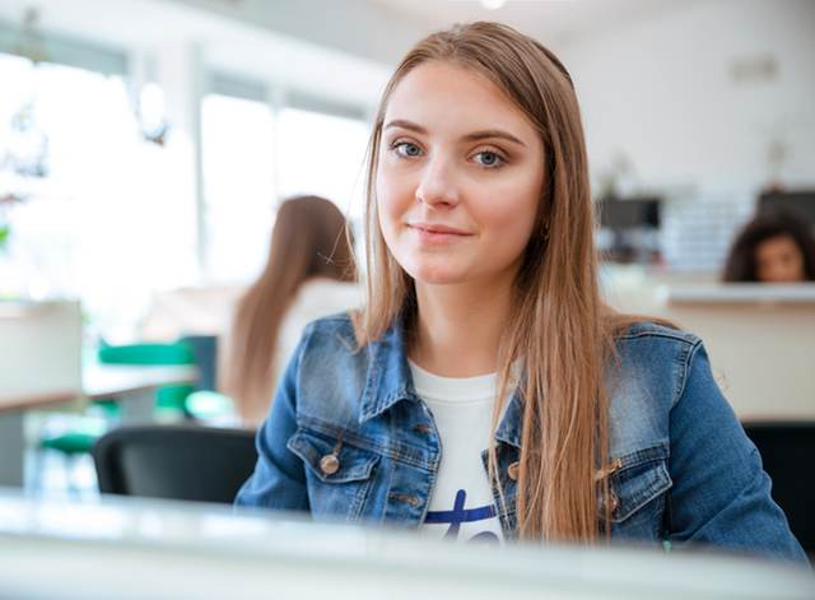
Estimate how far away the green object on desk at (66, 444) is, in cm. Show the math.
Endpoints: (40, 443), (96, 443)
Physical size ≈ 23.4 cm
Apparent size = 96 - 40 = 56 px
Focal length ≈ 840 px
Depth = focal length · physical size / apparent size = 840 · 23.4 / 56 = 351.0 cm
